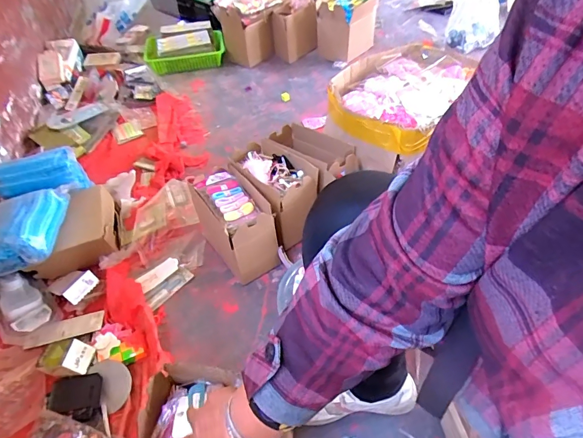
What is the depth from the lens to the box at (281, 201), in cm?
90.8
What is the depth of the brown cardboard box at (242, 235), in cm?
87.3
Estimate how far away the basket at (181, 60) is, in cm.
165.0
